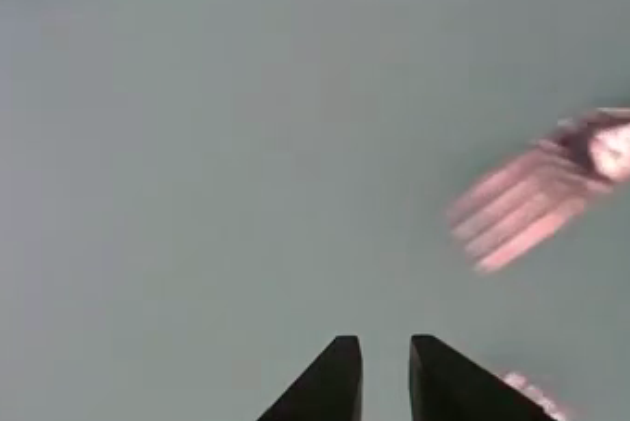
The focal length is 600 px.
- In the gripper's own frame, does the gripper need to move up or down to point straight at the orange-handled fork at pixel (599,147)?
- It's up in the gripper's frame.
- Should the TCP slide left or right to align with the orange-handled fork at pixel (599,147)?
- Right, no doubt.
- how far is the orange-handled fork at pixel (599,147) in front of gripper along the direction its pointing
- 9.1 centimeters forward.
